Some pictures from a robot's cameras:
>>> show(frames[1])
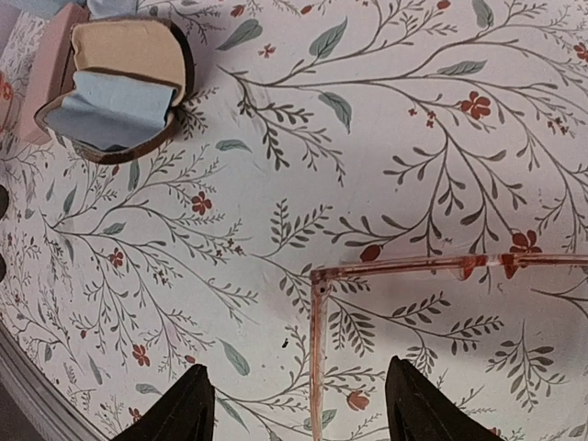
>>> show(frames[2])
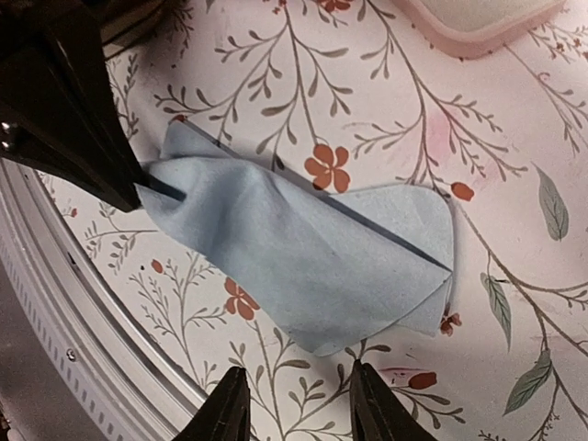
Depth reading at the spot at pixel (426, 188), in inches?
3.9 in
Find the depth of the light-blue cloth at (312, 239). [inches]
4.3 in
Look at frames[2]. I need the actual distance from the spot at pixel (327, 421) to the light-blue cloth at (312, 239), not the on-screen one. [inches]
3.1 in
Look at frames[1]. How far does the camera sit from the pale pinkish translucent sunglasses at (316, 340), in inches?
6.1 in
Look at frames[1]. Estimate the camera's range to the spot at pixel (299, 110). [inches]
6.5 in
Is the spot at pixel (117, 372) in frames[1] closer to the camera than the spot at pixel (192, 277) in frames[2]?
No
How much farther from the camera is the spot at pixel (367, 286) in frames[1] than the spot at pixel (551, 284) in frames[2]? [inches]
2.6 in
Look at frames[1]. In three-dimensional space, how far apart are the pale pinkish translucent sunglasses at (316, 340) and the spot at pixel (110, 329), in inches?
6.5 in
